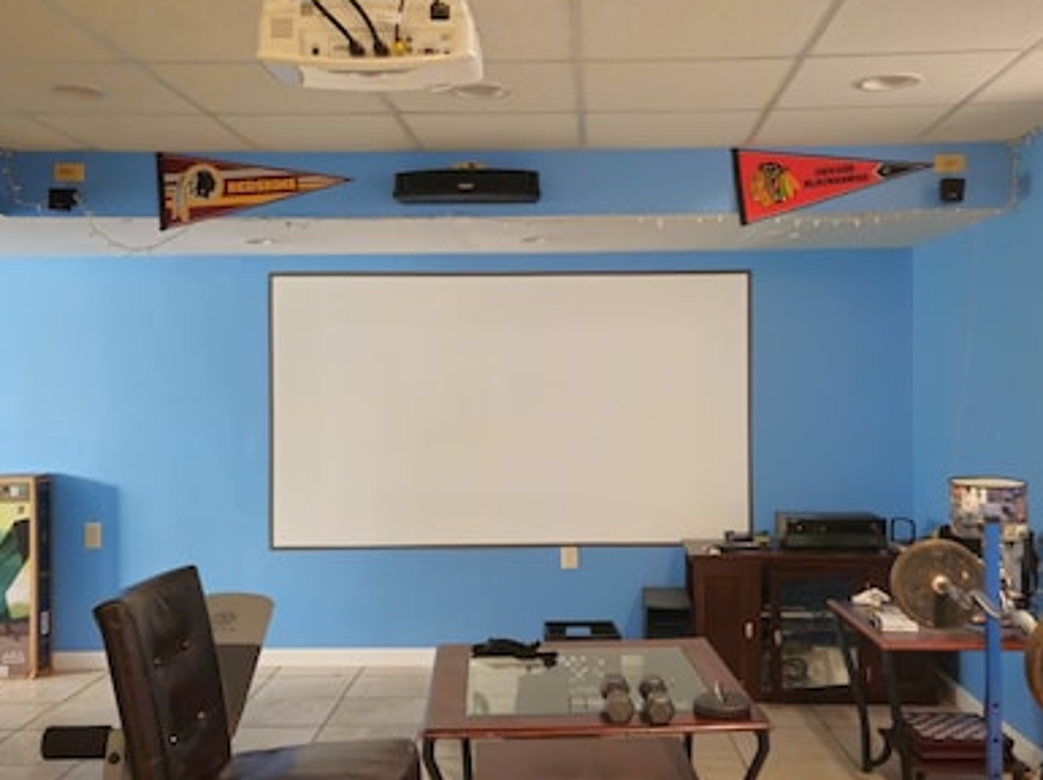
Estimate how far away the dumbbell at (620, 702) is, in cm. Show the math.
Opposite edges: (617, 673), (617, 725)
Real span ~ 15.9 cm
Span in pixels = 725 - 673 = 52 px
Focal length ~ 960 px
Distance from the camera = focal length * real span / span in pixels = 960 * 15.9 / 52 = 293.5 cm
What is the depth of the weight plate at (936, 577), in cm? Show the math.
Opposite edges: (889, 581), (984, 581)
Real span ~ 24.4 cm
Span in pixels = 984 - 889 = 95 px
Distance from the camera = focal length * real span / span in pixels = 960 * 24.4 / 95 = 246.6 cm
